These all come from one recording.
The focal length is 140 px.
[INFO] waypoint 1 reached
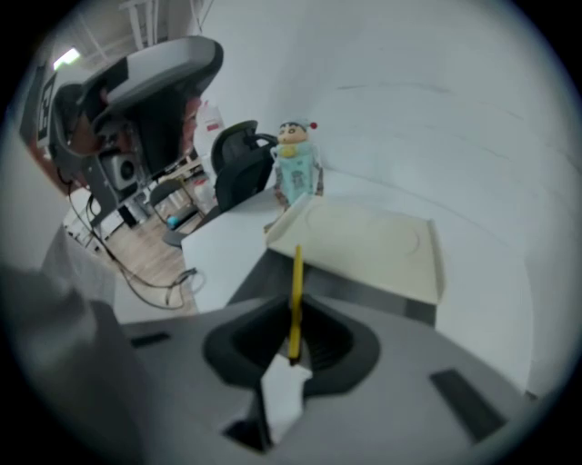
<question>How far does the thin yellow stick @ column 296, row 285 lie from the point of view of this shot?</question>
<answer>Roughly 11.3 cm.</answer>
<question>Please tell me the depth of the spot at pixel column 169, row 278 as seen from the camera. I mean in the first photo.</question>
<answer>It's about 125.7 cm away.</answer>
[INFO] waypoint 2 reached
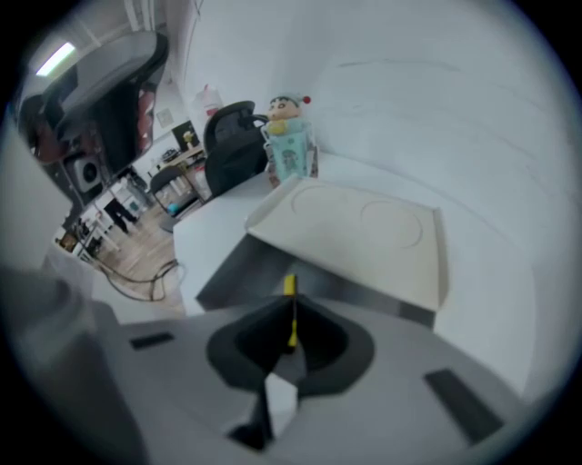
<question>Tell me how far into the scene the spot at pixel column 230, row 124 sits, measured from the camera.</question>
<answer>37.5 cm, roughly.</answer>
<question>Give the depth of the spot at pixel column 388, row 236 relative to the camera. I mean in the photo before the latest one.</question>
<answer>The camera is 16.9 cm from the spot at pixel column 388, row 236.</answer>
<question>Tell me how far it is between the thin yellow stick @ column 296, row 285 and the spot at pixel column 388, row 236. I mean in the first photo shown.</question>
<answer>Straight line: 14.7 cm.</answer>
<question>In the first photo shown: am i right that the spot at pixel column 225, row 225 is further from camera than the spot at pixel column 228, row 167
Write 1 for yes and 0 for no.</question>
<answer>1</answer>
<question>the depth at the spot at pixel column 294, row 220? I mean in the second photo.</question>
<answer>It's roughly 17.1 cm from the lens.</answer>
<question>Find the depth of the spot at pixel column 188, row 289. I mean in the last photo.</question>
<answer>I'd say 20.3 cm.</answer>
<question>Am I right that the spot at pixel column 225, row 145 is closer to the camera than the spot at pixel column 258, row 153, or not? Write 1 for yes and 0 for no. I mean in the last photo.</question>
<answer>1</answer>
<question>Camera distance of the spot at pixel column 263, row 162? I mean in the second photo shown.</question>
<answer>It's 71.5 cm away.</answer>
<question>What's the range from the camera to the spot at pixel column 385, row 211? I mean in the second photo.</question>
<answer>Somewhere near 15.5 cm.</answer>
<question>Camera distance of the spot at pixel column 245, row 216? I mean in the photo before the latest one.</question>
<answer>39.0 cm.</answer>
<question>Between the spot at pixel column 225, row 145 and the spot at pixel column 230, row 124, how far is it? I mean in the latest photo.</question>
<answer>Straight line: 17.4 cm.</answer>
